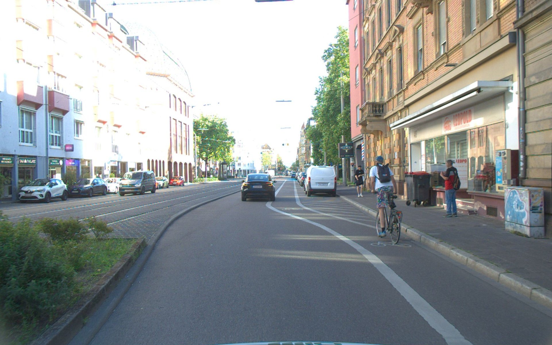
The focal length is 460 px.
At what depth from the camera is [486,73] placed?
13.3 meters

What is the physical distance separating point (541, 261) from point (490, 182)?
716cm

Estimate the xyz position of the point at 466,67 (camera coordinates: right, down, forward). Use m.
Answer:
(6.06, -3.20, 15.16)

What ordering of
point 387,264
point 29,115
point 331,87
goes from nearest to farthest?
1. point 387,264
2. point 29,115
3. point 331,87

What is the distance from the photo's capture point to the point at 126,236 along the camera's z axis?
35.7ft

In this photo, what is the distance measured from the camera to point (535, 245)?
8.97 meters

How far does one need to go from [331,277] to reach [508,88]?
7.71m

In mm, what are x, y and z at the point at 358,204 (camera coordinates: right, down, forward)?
(3645, 1560, 21666)

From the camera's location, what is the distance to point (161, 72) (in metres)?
70.6

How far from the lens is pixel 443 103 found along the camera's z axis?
14.5 m

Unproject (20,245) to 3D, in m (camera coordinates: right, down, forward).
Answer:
(-2.31, 0.64, 4.13)

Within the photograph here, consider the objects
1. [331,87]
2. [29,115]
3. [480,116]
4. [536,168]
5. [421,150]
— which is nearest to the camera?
[536,168]

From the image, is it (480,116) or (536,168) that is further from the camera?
(480,116)

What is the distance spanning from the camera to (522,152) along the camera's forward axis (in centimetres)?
1116

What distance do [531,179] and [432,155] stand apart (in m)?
8.56

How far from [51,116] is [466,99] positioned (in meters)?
33.4

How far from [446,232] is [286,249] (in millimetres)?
4221

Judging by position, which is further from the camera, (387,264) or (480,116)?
(480,116)

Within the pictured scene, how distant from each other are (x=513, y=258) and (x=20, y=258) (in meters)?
7.31

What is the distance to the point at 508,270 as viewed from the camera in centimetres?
694

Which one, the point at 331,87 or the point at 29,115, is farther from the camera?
the point at 331,87

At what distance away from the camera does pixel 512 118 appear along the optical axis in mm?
11824

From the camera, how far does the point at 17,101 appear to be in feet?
107
